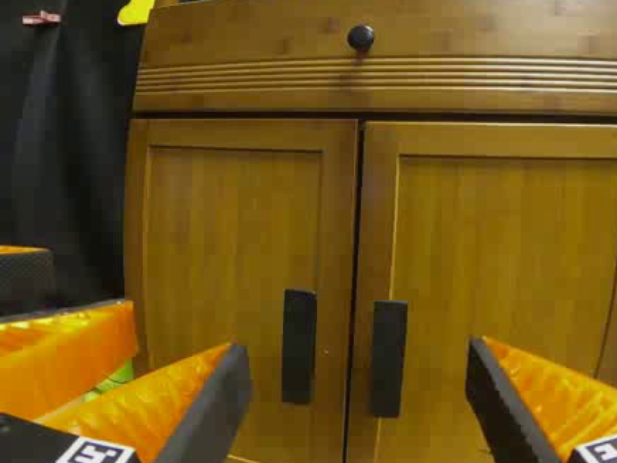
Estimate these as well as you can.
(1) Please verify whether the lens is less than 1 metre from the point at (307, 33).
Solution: yes
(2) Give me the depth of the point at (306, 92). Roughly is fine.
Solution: about 0.43 metres
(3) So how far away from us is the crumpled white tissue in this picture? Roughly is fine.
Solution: I don't see a crumpled white tissue.
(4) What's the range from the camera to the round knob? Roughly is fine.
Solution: about 0.39 metres
